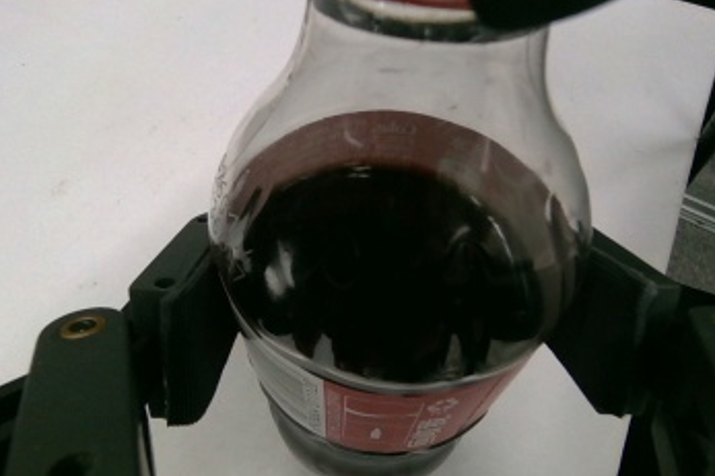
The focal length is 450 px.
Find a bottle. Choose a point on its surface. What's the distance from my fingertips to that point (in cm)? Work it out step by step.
Where the fingertips would meet: at (393, 258), depth ≈ 11.2 cm
Bottle: at (398, 217), depth ≈ 6.7 cm
Forward = object depth - fingertip depth = 6.7 - 11.2 = -4.5 cm
Right of the fingertips ≈ -0.3 cm
Down from the fingertips ≈ -0.9 cm
Straight-line distance = sqrt(forward^2 + right^2 + down^2) = sqrt((-4.5)^2 + (-0.3)^2 + (-0.9)^2) = 4.6 cm
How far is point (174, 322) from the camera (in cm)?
7.3
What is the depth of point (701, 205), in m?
1.201
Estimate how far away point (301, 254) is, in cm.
7.0
